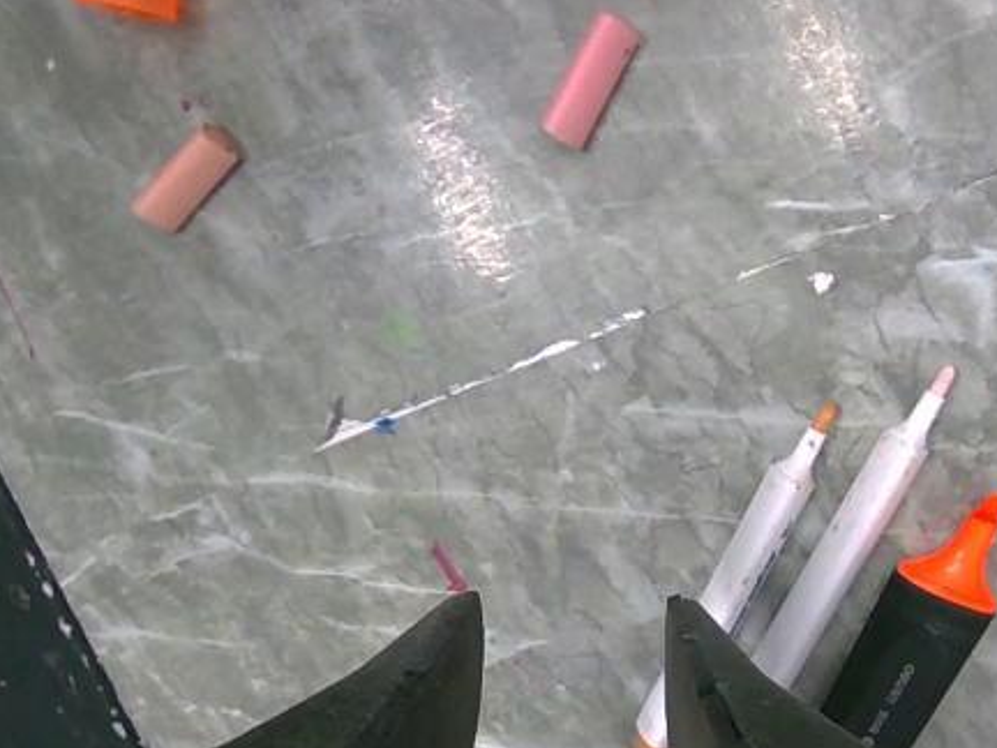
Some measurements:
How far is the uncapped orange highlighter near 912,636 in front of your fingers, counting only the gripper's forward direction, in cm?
about 4.1cm

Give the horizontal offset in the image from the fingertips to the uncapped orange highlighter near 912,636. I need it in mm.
right: 84mm

